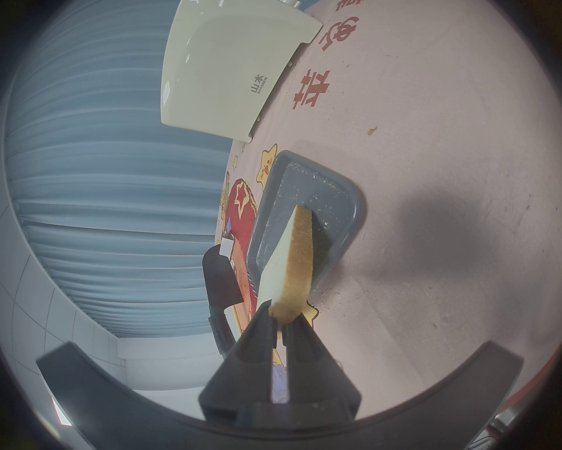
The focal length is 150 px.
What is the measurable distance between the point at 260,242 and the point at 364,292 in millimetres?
134

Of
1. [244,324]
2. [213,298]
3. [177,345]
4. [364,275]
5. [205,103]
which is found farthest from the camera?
[177,345]

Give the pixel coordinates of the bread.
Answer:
(291, 267)

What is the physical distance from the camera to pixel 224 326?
0.656 feet

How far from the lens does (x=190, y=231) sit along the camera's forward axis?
1.03 meters

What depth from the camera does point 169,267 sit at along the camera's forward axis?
1.16 m

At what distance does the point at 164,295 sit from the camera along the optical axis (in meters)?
1.38

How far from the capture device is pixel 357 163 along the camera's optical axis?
0.267 feet

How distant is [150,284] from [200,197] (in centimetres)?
115.8

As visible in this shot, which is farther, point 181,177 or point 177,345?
point 177,345

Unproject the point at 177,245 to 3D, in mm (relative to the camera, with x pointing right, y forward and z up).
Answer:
(-816, 1055, -163)

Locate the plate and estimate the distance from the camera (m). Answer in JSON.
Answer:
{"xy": [328, 201], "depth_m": 0.097}

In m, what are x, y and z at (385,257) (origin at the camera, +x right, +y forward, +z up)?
(0.053, 0.067, -0.017)

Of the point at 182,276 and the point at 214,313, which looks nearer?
the point at 214,313

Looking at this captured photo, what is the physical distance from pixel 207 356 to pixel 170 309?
6.014 feet

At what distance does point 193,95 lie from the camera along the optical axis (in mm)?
144

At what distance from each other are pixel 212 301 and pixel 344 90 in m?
0.32

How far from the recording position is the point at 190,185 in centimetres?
84.2

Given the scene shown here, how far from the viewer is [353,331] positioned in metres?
0.08
